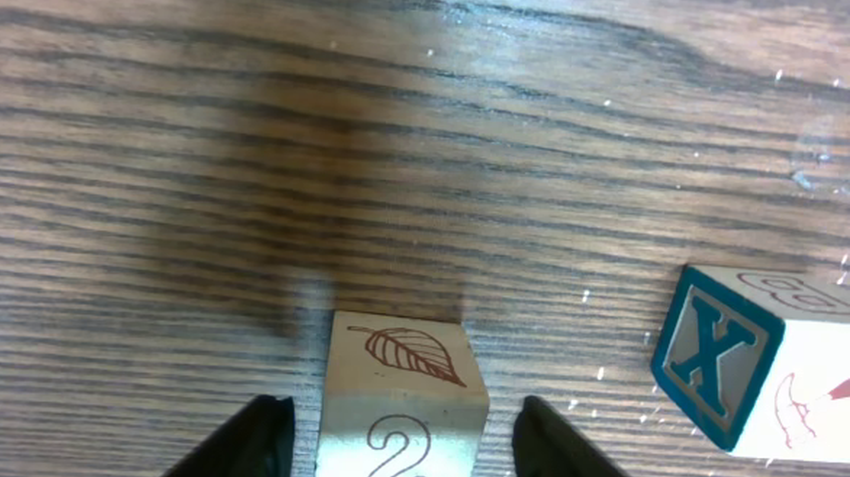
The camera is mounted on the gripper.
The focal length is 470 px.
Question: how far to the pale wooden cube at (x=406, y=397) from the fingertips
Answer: Around 0.6 in.

